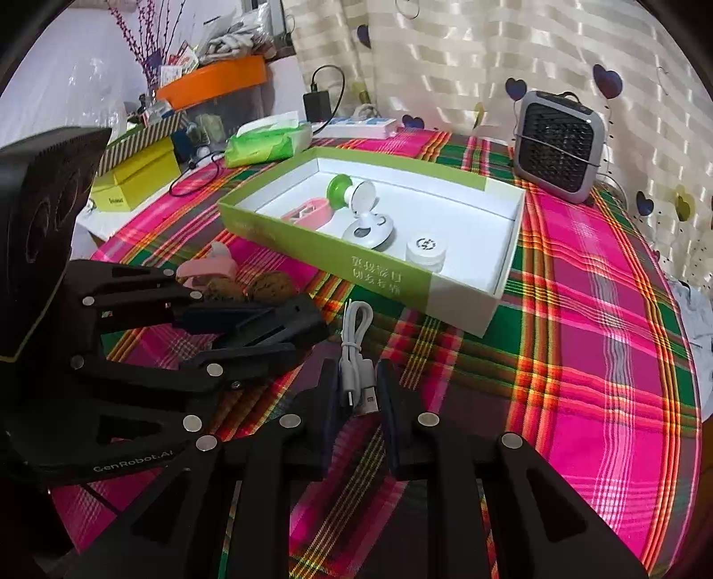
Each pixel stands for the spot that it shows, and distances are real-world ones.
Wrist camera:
Operator: How far do you reckon point (x=281, y=412) is from point (x=346, y=341)? No need to be exact.
Robot: roughly 2in
Operator: How far does the camera sit from point (x=506, y=388)? No need to be exact.
Robot: Somewhere near 5in.
Operator: Could you estimate how far point (x=156, y=323) is from the camera? No need to be exact.
Robot: 5in.
Operator: Point (x=346, y=341) is how far from the camera? No need to be exact.
Robot: Maybe 5in.
